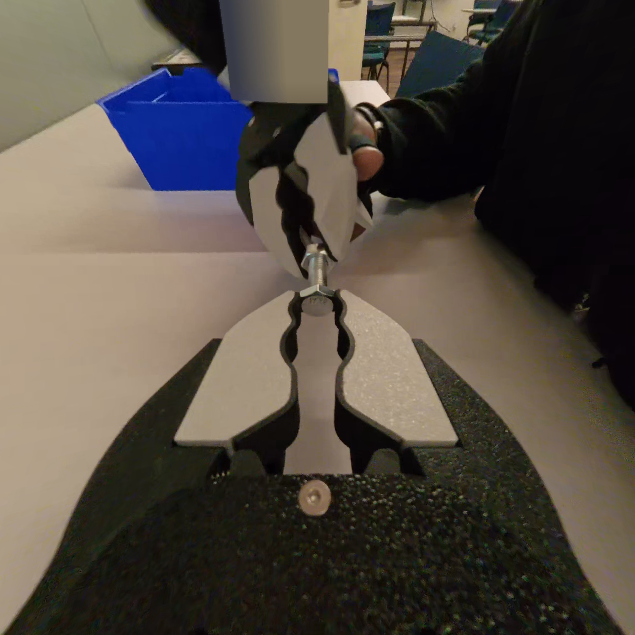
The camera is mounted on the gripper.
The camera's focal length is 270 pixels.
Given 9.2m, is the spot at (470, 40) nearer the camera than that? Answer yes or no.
yes

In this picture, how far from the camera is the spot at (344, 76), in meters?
Roughly 2.191m from the viewpoint.

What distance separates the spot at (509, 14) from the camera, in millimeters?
Roughly 3746mm.

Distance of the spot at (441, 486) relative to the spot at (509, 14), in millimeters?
6266mm

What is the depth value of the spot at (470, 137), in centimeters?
It's about 30.3cm away.

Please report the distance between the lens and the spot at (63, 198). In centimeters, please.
About 36.2cm.

